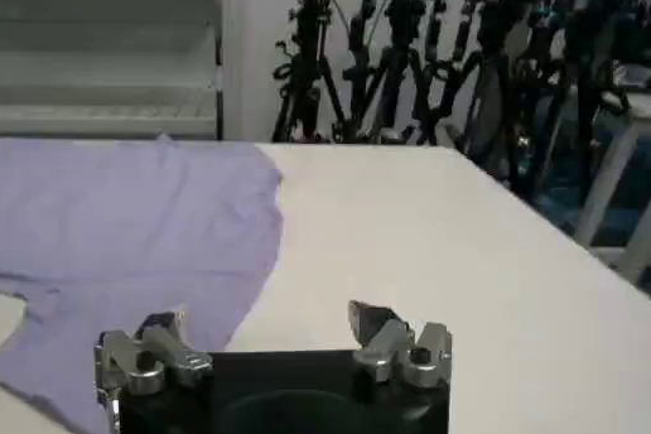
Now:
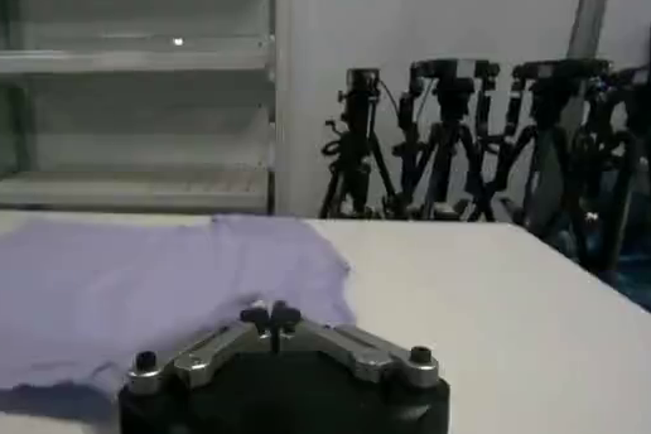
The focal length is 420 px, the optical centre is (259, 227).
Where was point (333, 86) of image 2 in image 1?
[283, 5]
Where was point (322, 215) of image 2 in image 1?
[272, 140]
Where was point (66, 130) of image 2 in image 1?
out of view
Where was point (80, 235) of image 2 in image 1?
[16, 161]
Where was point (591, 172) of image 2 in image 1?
[527, 98]
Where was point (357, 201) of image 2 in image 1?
[307, 126]
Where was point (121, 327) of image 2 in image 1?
[64, 250]
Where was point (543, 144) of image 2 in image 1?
[486, 70]
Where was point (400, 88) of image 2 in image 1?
[352, 8]
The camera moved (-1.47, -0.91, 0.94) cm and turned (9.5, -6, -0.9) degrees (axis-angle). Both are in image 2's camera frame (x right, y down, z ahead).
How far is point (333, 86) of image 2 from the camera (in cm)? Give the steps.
In image 1: (283, 5)
Lens distortion: small
Without the rotation = (283, 5) rotated by (-9.5, 6, 0.9) degrees = (327, 86)
Shift in x = 327 - 333 = -6 px, too small to triangulate
Depth ~ 153.3 cm
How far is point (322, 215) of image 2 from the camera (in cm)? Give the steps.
In image 1: (272, 140)
Lens distortion: small
Without the rotation = (272, 140) rotated by (-9.5, 6, 0.9) degrees = (317, 211)
Shift in x = 317 - 322 = -5 px, too small to triangulate
Depth ~ 148.1 cm
